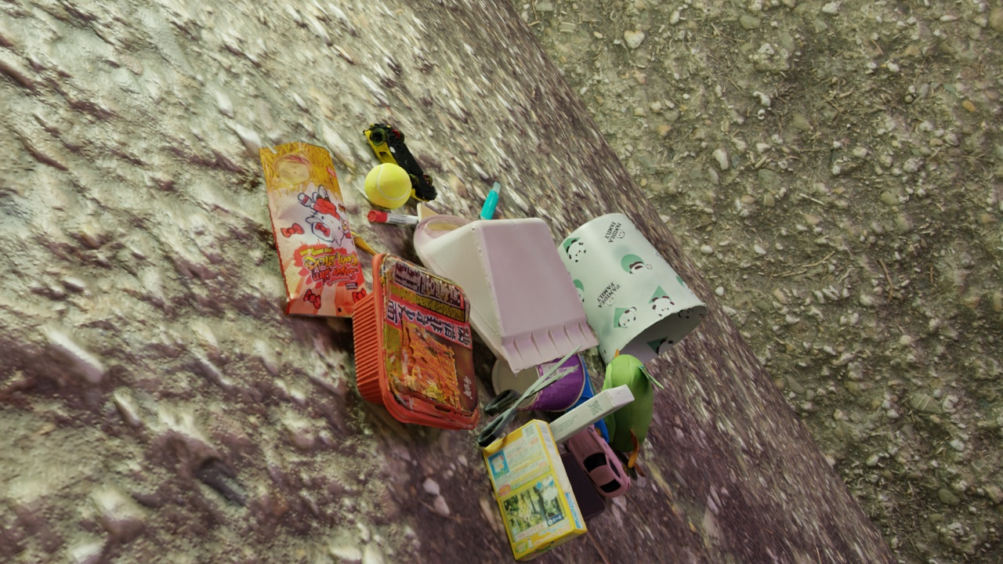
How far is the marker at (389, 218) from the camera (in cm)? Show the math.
Edge pixels: (366, 215), (418, 221)
Actual span parallel to the image plane ~ 7.6 cm
Span in pixels = sqrt((418 - 366)**2 + (221 - 215)**2) = 52 px
Focal length ~ 720 px
Distance from the camera = focal length * actual span / span in pixels = 720 * 7.6 / 52 = 105.2 cm
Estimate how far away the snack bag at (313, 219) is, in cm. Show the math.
Edge pixels: (298, 141), (329, 316)
Actual span parallel to the image plane ~ 20.1 cm
Span in pixels = sqrt((329 - 298)**2 + (316 - 141)**2) = 178 px
Distance from the camera = focal length * actual span / span in pixels = 720 * 20.1 / 178 = 81.3 cm
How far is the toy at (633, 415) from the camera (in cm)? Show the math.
Edge pixels: (624, 354), (633, 474)
Actual span parallel to the image plane ~ 19.8 cm
Span in pixels = sqrt((633 - 624)**2 + (474 - 354)**2) = 120 px
Distance from the camera = focal length * actual span / span in pixels = 720 * 19.8 / 120 = 118.8 cm
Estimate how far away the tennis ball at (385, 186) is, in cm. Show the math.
Edge pixels: (364, 186), (412, 186)
Actual span parallel to the image plane ~ 6.8 cm
Span in pixels = 412 - 364 = 48 px
Distance from the camera = focal length * actual span / span in pixels = 720 * 6.8 / 48 = 102.0 cm
